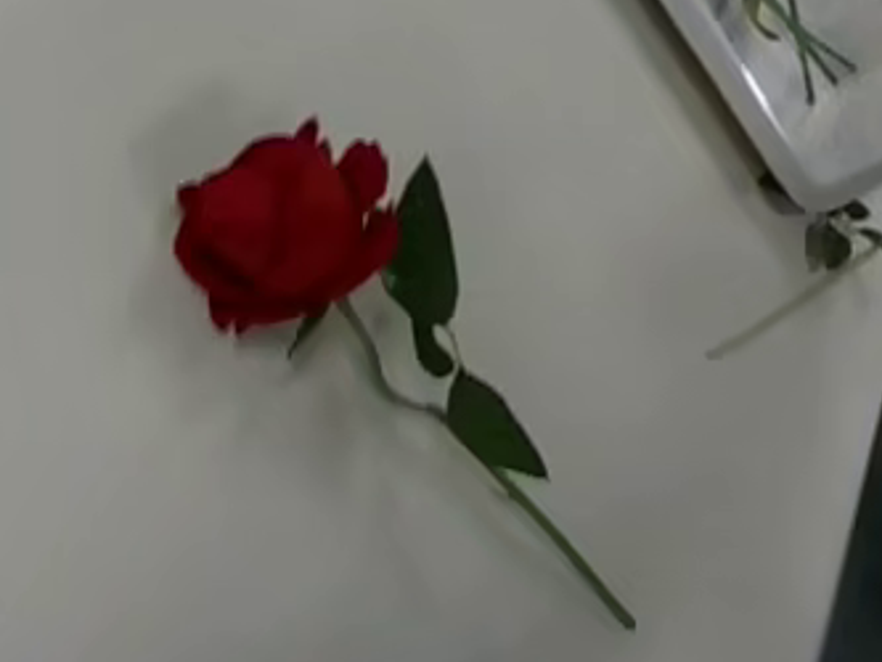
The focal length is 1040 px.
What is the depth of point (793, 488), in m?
0.673
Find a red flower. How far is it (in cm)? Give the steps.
Location: (279, 231)
Opposite edges: (195, 279), (386, 170)
Size in pixels = √((386 - 195)² + (279 - 170)²) = 220 px
True size ≈ 9.1 cm
Distance from the camera = focal length · true size / size in pixels = 1040 · 9.1 / 220 = 43.0 cm
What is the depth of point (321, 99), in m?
0.509
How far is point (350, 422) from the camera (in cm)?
45.6
